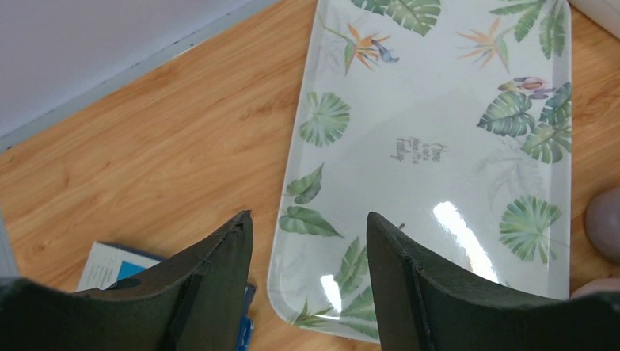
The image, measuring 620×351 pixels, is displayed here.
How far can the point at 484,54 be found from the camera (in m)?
0.42

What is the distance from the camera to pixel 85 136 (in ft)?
1.50

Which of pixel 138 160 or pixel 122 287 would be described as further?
pixel 138 160

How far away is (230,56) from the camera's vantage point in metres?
0.46

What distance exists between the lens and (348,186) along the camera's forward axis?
1.309 ft

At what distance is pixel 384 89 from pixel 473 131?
115mm

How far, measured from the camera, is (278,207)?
0.41 m

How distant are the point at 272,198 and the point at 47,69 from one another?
31.9 cm

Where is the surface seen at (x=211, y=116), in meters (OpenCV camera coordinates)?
(-0.128, -0.076, 0.445)

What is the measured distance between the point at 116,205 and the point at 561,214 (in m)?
0.52

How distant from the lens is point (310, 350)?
14.53 inches

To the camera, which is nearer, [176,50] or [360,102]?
[360,102]

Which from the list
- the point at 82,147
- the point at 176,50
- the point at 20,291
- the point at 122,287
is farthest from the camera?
the point at 176,50

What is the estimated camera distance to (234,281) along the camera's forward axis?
0.360 feet

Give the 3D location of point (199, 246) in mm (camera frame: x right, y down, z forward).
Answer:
(-33, 21, 101)

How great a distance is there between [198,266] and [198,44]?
18.52 inches

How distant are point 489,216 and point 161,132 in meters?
0.41

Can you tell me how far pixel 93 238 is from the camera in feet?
1.39

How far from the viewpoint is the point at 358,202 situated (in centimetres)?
39.4

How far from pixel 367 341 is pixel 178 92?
38.5 cm

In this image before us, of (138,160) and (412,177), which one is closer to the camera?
(412,177)

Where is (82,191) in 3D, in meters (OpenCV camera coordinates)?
(-0.293, 0.020, 0.439)

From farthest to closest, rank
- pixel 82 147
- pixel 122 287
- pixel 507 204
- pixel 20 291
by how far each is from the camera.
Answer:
pixel 82 147
pixel 507 204
pixel 122 287
pixel 20 291
